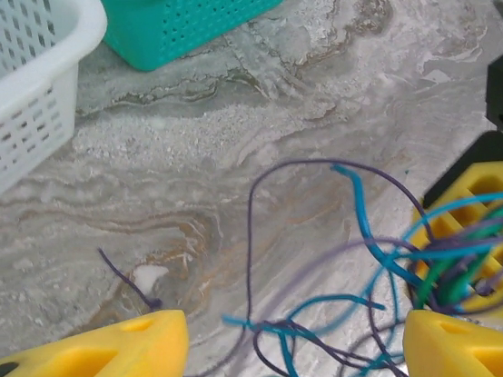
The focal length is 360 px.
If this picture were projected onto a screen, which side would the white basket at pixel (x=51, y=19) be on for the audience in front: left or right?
Left.
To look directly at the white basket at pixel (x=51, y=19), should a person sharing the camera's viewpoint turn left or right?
Left.
